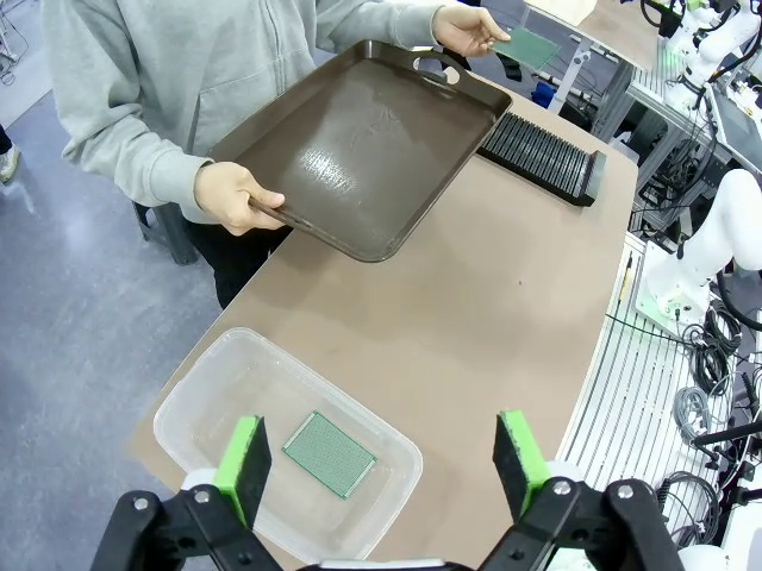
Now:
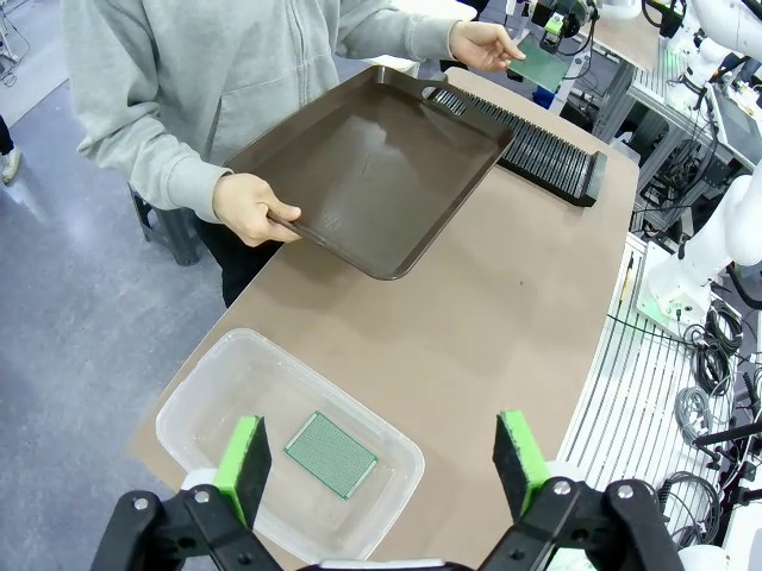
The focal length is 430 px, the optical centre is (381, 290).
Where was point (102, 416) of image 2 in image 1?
[101, 416]
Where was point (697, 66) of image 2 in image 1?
[696, 65]
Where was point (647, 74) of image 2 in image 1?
[646, 73]
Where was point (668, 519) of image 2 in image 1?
[667, 519]
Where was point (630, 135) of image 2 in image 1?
[629, 134]
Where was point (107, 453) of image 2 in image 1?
[106, 453]
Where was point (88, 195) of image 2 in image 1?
[87, 195]
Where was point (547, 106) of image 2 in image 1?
[545, 105]
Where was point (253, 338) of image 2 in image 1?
[250, 337]
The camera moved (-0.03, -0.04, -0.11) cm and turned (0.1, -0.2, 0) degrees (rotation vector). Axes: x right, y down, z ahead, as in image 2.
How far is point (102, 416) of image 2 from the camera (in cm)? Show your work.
In image 1: (101, 416)
Lens distortion: too large to triangulate
Depth ≈ 133.0 cm
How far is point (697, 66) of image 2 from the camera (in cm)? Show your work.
In image 1: (696, 65)
Lens distortion: too large to triangulate
Depth ≈ 129.8 cm
